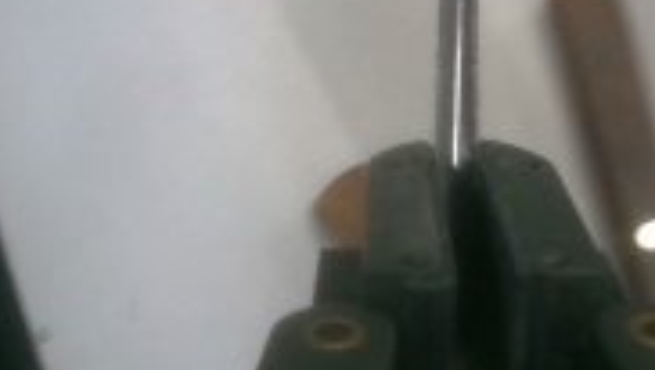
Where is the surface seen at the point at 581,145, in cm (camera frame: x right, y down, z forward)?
(5.6, -0.9, 17.0)

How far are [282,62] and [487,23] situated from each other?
50 millimetres

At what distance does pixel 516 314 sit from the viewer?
74 millimetres

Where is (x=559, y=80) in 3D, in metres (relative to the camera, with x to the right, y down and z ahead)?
(0.053, -0.024, 0.175)

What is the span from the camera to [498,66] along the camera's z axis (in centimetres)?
17.8

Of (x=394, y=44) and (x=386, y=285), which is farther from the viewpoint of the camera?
(x=394, y=44)

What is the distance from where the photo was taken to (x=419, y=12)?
0.186 m

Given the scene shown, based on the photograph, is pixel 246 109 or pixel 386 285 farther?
pixel 246 109

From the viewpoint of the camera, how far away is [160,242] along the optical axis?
0.179 m

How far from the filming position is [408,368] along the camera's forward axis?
0.074 m

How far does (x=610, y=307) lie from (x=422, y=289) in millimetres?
17

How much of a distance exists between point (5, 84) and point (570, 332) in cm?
16.6

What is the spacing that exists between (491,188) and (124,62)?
129 mm

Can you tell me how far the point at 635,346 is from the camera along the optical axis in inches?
2.58

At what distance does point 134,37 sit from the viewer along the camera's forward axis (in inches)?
7.72

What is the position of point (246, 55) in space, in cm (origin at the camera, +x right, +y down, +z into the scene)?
(-1.9, -3.1, 19.0)

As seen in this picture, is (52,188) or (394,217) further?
(52,188)

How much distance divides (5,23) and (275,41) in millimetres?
71

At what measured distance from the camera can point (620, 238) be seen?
0.511ft

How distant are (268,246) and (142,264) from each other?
0.094ft

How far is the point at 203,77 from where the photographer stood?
19.0 cm
